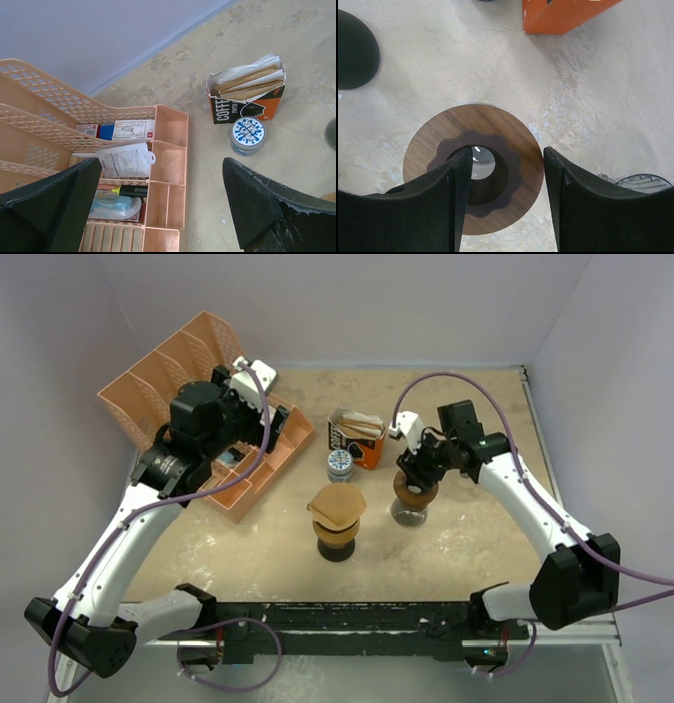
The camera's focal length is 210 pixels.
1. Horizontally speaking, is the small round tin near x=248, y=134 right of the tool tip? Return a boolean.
true
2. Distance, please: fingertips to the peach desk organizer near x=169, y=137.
35.6 cm
